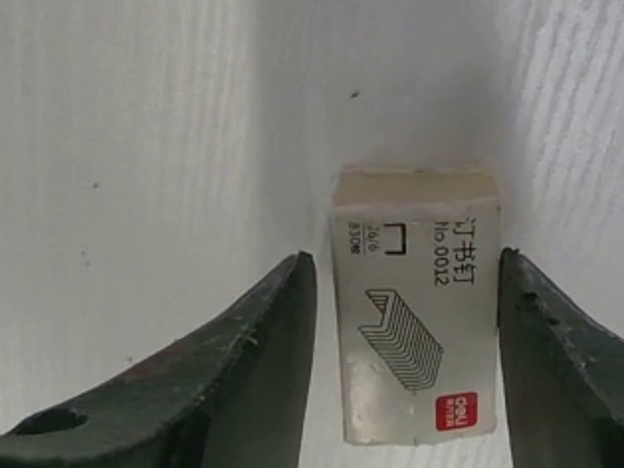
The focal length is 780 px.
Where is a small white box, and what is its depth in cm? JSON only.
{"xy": [415, 233], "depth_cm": 13.5}
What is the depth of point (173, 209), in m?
0.15
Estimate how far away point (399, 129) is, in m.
0.15
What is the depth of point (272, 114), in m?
0.14
